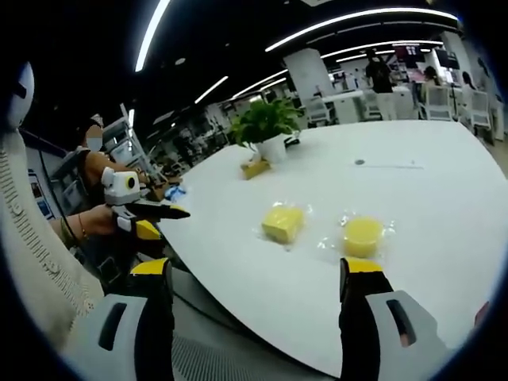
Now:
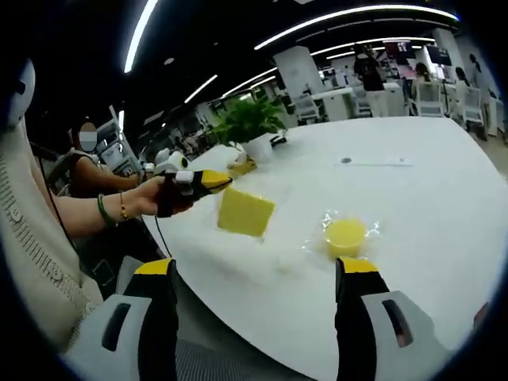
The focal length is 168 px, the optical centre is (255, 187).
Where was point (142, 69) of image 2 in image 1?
[153, 69]
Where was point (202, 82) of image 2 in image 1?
[212, 84]
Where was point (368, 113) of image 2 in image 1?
[378, 116]
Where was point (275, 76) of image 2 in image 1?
[285, 78]
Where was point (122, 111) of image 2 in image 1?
[133, 110]
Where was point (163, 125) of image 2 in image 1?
[173, 124]
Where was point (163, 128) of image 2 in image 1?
[173, 128]
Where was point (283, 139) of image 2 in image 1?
[296, 140]
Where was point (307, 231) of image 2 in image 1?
[324, 229]
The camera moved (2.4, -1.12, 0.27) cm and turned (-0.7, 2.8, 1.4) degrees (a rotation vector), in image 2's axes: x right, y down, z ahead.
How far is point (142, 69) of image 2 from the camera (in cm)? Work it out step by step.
Same point in image 1: (153, 69)
Lens distortion: too large to triangulate
Depth ≈ 212.2 cm
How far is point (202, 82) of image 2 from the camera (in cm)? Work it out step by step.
Same point in image 1: (212, 84)
Lens distortion: too large to triangulate
Depth ≈ 422.1 cm
